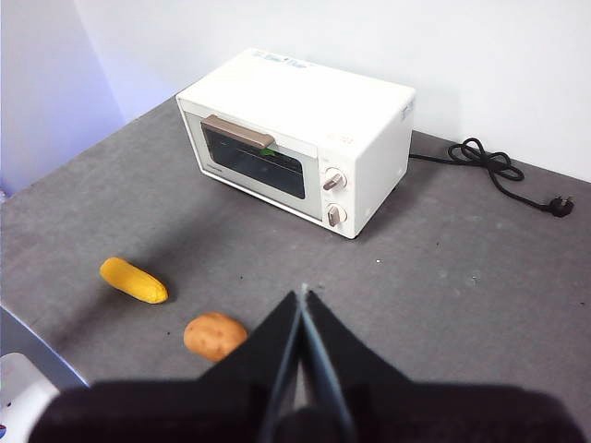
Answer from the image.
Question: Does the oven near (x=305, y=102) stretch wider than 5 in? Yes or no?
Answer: yes

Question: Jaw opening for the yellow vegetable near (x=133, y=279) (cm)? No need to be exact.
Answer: ~4 cm

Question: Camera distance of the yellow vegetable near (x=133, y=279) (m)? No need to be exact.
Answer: ~0.66 m

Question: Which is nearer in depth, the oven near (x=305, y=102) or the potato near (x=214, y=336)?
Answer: the potato

